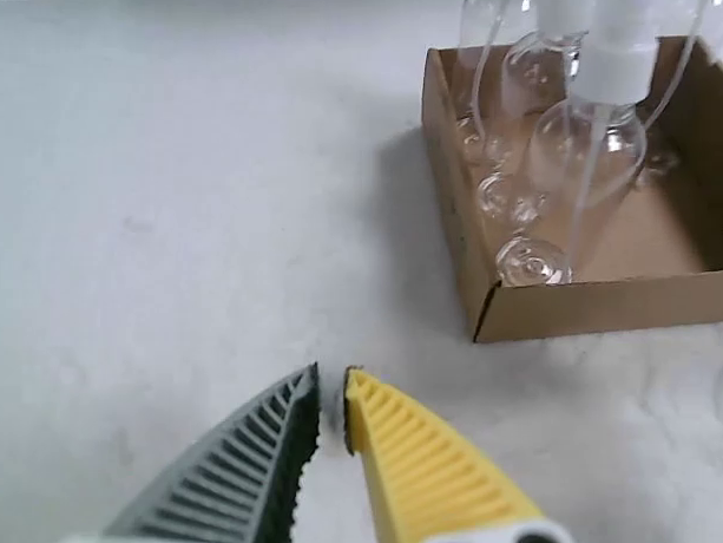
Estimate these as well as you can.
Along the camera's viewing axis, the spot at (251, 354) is 23.9 cm out.
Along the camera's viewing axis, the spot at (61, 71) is 35.6 cm out.
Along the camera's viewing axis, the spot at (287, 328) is 24.5 cm out.
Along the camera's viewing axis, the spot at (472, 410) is 22.1 cm out.
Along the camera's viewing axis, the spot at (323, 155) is 30.7 cm out.
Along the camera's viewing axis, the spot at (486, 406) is 22.2 cm out.
